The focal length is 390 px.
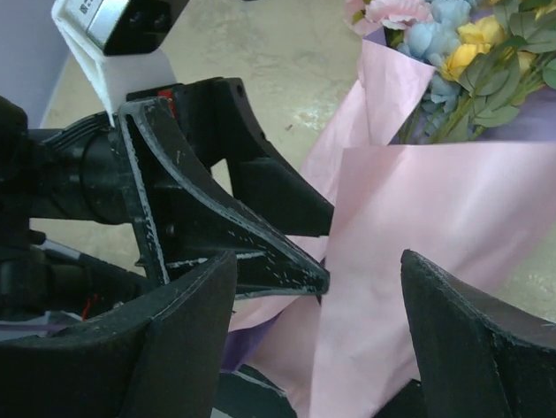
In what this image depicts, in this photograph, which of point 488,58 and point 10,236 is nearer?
point 10,236

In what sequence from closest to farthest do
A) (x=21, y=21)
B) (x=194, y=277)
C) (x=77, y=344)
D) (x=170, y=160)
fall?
1. (x=77, y=344)
2. (x=194, y=277)
3. (x=170, y=160)
4. (x=21, y=21)

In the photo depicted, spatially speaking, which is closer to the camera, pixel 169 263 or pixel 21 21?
pixel 169 263

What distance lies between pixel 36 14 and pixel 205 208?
0.750m

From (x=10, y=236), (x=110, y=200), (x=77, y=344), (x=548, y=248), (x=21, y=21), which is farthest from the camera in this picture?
(x=21, y=21)

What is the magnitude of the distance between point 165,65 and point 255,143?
0.212 feet

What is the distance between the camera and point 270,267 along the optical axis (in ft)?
0.632

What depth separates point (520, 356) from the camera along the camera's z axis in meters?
0.056

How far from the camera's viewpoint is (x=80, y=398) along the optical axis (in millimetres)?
59

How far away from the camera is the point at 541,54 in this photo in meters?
0.346

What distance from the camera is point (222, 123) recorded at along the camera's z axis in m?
0.242

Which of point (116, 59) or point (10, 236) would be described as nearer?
point (116, 59)

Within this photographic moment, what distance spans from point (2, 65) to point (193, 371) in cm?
79.8

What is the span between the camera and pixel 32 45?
2.402 ft

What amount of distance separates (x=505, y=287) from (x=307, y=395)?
239 mm

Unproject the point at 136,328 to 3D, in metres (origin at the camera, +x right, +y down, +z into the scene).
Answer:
(-0.027, 0.023, 0.076)

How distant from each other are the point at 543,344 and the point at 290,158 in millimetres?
448

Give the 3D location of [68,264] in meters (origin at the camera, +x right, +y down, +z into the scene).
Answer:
(-0.285, 0.076, 0.556)

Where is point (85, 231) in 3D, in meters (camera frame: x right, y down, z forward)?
(-0.294, 0.035, 0.620)

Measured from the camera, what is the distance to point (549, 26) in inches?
13.25

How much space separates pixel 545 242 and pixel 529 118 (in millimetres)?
133

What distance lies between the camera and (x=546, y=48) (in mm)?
339

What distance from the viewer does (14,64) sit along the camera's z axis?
2.350 feet
